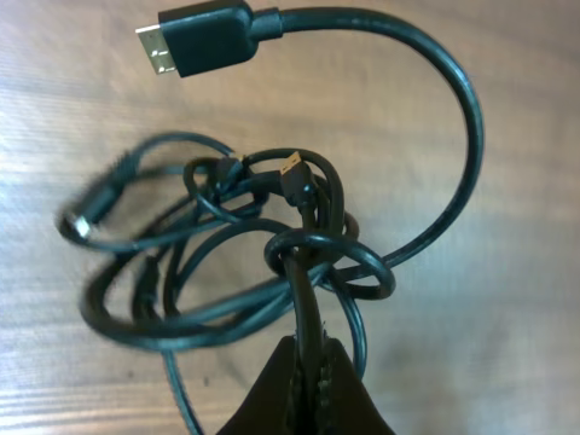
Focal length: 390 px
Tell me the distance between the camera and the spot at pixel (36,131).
22.7 cm
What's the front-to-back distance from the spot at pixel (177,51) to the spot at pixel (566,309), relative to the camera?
26.0 cm
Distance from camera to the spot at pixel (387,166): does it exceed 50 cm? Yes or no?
no
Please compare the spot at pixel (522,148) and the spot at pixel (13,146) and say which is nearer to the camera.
the spot at pixel (13,146)
